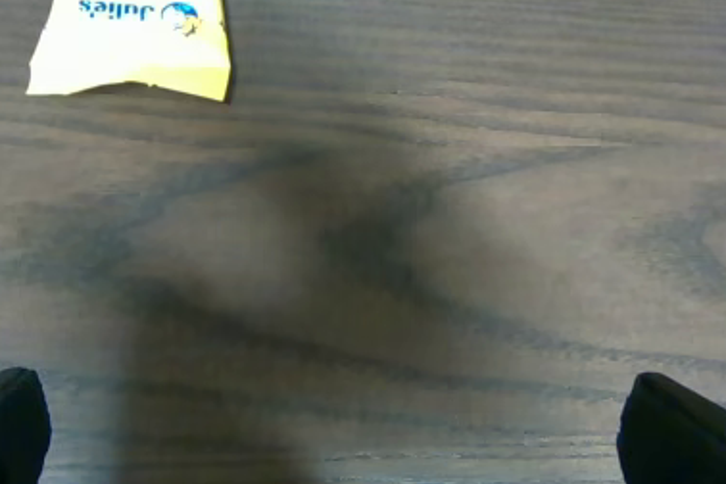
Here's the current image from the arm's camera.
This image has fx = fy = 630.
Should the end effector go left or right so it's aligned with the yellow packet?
Left
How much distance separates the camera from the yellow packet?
20.6 cm
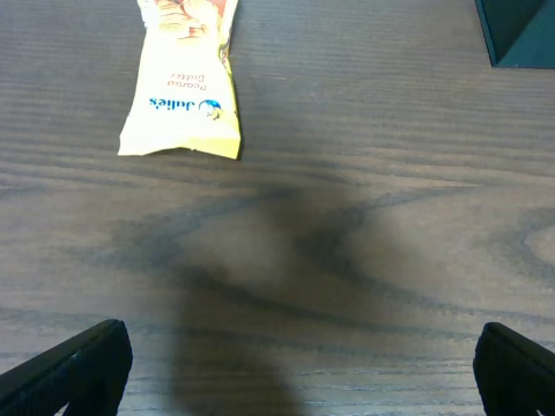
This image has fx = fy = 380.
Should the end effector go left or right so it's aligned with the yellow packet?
Left
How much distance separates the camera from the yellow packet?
20.6 cm
